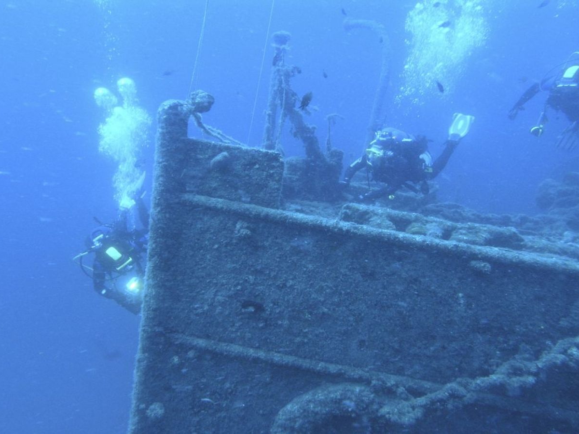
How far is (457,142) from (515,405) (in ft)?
25.8

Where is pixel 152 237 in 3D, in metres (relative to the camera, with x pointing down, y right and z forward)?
(0.16, -1.07, 2.75)

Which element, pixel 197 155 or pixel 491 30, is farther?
pixel 491 30

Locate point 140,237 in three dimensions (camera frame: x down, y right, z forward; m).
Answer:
(0.43, -3.10, 7.35)

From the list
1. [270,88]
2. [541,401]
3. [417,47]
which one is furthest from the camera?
[417,47]

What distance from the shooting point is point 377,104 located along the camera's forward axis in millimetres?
12974

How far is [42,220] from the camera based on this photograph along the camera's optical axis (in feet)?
208

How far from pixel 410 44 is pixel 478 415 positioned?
261ft

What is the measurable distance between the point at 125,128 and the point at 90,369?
61.1ft

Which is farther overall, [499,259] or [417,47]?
[417,47]

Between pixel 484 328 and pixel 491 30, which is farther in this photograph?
pixel 491 30

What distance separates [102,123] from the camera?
242 ft

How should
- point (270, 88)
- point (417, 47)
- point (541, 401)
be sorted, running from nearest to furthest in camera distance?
1. point (541, 401)
2. point (270, 88)
3. point (417, 47)

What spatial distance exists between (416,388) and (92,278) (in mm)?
6816

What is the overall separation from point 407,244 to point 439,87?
7.11m

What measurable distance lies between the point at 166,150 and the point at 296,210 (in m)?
1.47

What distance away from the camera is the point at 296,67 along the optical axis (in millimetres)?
6144

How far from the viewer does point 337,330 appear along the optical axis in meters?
2.70

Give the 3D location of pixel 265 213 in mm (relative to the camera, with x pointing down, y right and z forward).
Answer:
(-28, -189, 2725)

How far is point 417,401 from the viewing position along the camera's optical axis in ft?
7.93

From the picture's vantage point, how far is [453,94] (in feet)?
224

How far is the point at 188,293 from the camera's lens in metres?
2.75

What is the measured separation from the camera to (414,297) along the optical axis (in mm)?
2631
